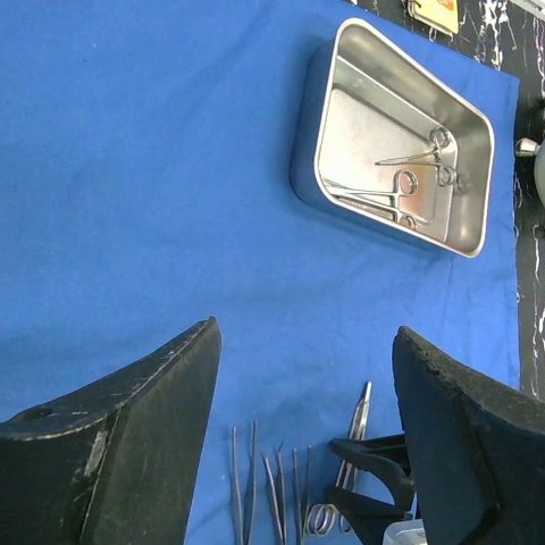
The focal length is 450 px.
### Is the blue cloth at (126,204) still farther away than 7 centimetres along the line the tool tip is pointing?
yes

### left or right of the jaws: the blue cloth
left

